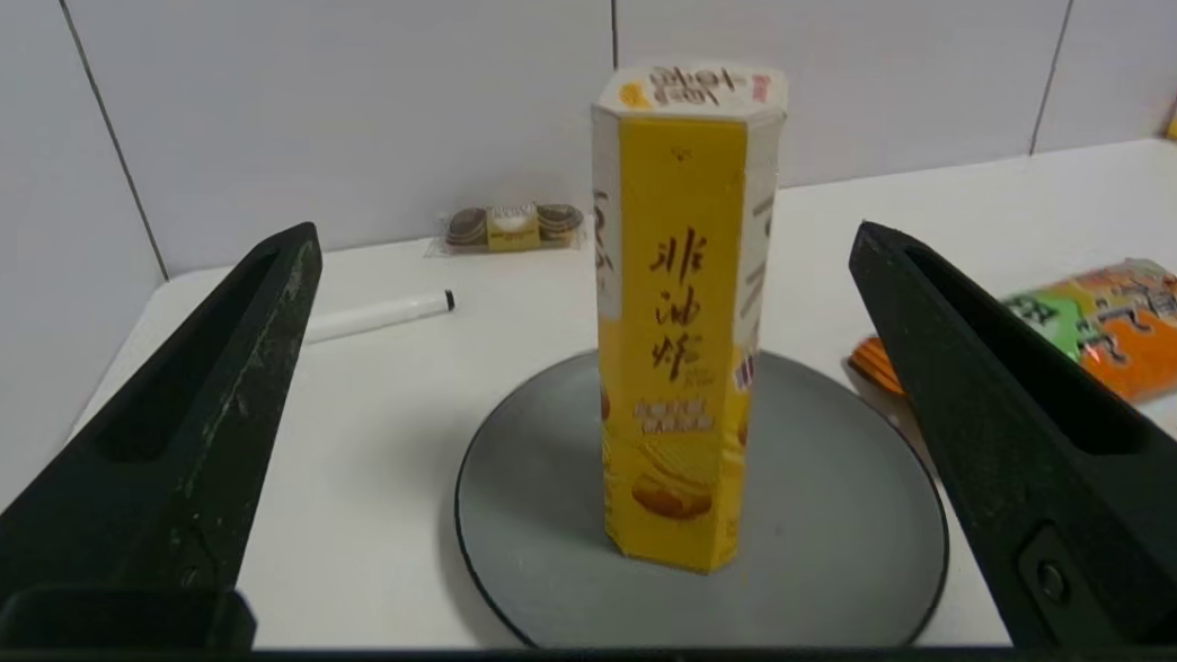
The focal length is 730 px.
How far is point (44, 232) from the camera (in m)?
0.461
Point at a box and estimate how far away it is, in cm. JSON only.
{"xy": [683, 325], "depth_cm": 25.2}
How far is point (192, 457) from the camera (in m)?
0.073
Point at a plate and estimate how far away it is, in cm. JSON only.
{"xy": [855, 527], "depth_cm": 32.9}
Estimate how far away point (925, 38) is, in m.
0.621
